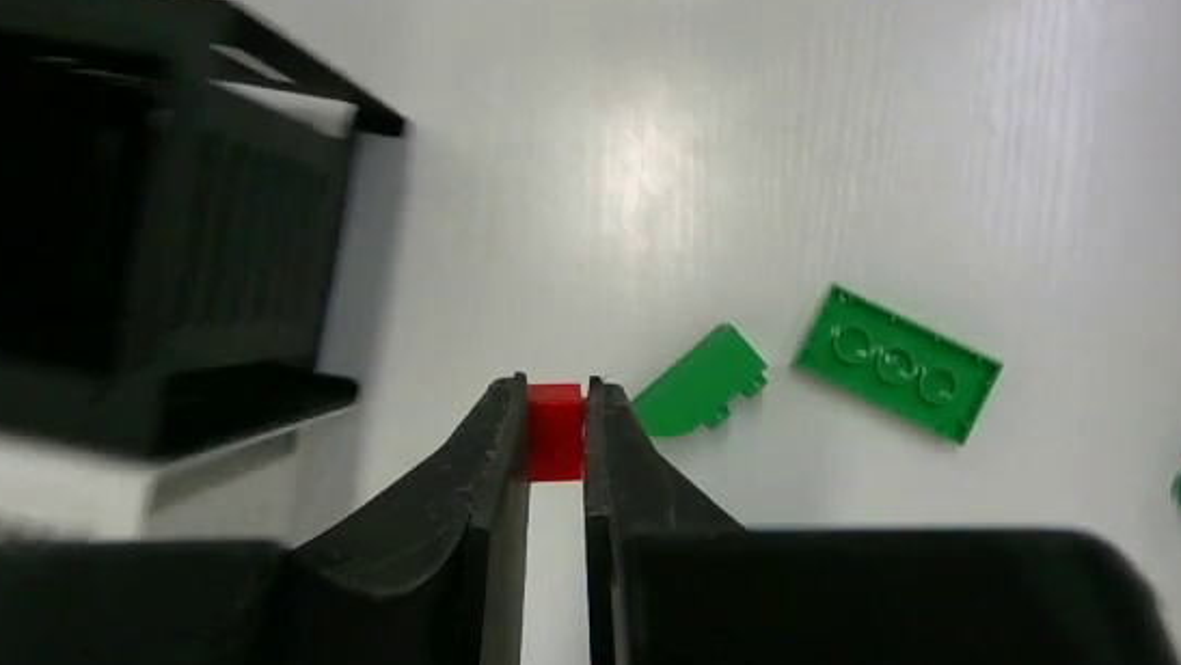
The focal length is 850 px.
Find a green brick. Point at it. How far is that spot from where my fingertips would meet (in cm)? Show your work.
Where the fingertips would meet: at (559, 404), depth ≈ 14.9 cm
Green brick: at (864, 350), depth ≈ 29.5 cm
Ahead = object depth - fingertip depth = 29.5 - 14.9 = 14.6 cm
Right of the fingertips ≈ 10.0 cm
Down from the fingertips ≈ 0.0 cm
Straight-line distance = sqrt(ahead^2 + right^2 + down^2) = sqrt(14.6^2 + 10.0^2 + 0.0^2) = 17.7 cm
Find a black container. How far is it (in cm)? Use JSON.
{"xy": [121, 227], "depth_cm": 29.4}
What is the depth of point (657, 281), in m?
0.31
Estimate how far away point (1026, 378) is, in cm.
29.6
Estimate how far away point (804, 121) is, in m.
0.30
